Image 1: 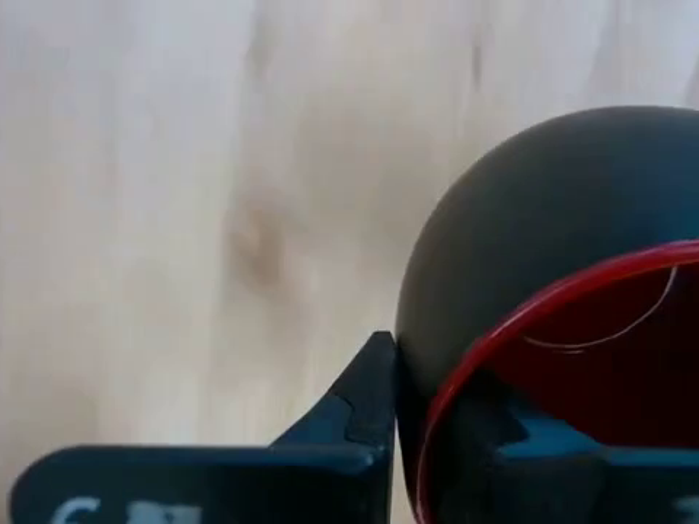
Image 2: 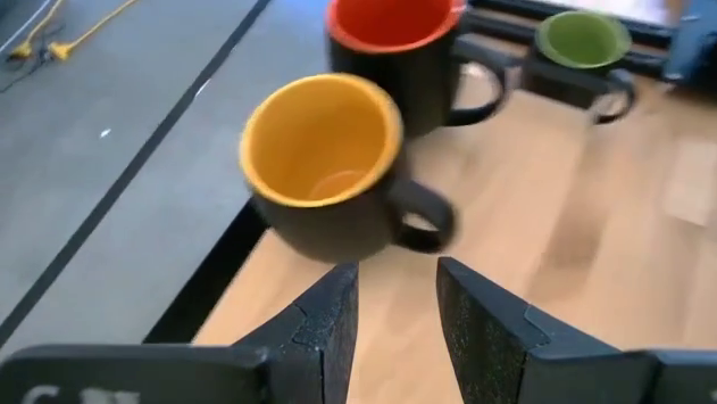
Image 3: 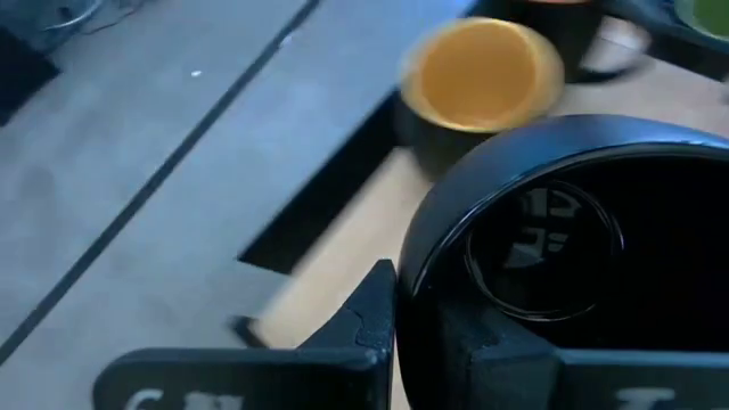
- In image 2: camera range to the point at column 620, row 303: 37.5 cm
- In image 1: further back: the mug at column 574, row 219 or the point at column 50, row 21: the point at column 50, row 21
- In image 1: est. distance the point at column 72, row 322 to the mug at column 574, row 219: 21.1 cm
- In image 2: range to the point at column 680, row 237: 39.4 cm
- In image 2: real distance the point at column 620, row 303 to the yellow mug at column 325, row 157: 34.8 cm
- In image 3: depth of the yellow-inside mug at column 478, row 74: 25.6 cm
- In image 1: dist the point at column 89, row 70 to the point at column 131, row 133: 2.6 cm
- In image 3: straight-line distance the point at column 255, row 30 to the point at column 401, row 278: 200.9 cm
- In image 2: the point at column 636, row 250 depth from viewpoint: 39.4 cm
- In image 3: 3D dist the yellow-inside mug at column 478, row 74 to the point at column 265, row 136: 140.9 cm
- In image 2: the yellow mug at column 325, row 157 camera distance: 24.9 cm
